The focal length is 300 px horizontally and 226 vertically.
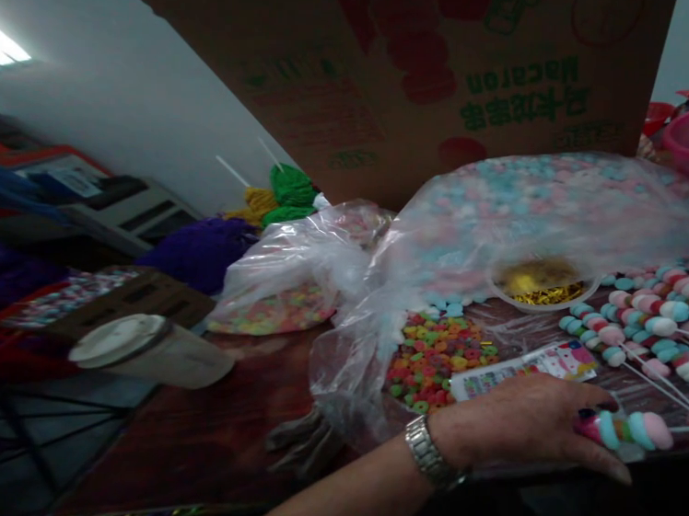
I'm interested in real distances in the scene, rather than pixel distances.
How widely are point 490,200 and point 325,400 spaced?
0.43 metres

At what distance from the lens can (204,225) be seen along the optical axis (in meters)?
2.33

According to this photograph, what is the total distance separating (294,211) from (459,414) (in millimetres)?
2017

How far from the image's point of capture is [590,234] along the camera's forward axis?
37.2 cm

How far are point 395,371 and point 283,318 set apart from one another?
0.841ft

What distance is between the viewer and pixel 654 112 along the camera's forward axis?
68.6 centimetres

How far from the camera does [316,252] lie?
1.696 ft

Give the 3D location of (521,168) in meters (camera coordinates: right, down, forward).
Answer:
(0.291, -0.219, 0.465)

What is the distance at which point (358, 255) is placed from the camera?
21.22 inches

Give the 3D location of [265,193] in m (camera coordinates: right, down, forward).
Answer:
(-0.414, -0.514, 2.218)

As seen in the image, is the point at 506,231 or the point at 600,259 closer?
the point at 600,259

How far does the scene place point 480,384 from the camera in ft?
0.96

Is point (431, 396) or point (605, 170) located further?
point (605, 170)

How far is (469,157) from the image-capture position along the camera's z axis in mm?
576

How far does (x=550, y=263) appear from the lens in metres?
0.36

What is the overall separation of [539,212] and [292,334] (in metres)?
0.49

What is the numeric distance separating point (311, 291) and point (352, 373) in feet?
0.93

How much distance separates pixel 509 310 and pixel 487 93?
0.49 m

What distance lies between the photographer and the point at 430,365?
1.163 feet

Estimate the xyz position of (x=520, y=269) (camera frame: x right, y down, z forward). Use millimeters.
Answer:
(236, 21, 378)
